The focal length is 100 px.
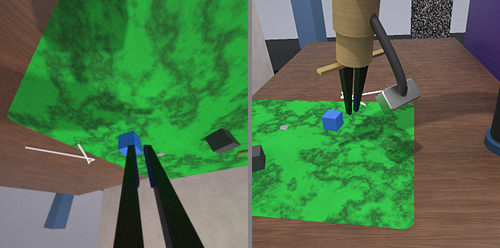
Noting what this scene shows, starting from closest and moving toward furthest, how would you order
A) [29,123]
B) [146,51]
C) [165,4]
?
1. [165,4]
2. [146,51]
3. [29,123]

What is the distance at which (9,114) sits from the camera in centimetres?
17.1

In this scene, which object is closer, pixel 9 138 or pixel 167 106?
pixel 167 106

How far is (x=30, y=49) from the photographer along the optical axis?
10.6cm

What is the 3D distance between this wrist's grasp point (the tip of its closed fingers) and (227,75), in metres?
0.136

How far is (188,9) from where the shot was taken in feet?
0.279

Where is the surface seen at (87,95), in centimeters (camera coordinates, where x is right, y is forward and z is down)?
(-5.0, 14.4, -4.0)

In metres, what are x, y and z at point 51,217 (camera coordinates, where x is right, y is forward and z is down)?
(-1.266, 1.817, 1.627)

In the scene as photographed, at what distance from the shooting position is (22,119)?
0.180 metres

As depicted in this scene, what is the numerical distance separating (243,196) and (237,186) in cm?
3.0

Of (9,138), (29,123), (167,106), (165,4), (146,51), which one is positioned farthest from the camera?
(9,138)

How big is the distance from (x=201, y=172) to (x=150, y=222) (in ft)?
1.394

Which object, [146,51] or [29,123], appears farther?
[29,123]

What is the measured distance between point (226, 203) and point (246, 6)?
23.67 inches

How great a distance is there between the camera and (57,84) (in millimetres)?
133

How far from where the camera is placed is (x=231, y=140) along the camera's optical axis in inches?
6.97

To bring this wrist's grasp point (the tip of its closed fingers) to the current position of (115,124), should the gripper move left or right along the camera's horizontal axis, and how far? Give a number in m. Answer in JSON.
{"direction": "left", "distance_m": 0.030}

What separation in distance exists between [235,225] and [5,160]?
2.593 ft

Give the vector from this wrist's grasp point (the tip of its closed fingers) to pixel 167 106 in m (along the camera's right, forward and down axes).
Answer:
(0.051, 0.052, -0.051)

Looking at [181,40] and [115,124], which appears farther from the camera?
[115,124]

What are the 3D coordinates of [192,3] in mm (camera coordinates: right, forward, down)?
(54, 82, -95)

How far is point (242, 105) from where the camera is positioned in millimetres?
157

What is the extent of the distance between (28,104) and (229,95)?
0.947ft

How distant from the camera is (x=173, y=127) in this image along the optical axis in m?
0.195

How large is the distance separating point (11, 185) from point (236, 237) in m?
0.997

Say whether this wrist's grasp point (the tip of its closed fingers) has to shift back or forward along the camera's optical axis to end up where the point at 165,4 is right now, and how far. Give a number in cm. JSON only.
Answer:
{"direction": "back", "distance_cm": 2.4}

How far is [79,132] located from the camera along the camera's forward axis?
8.18 inches
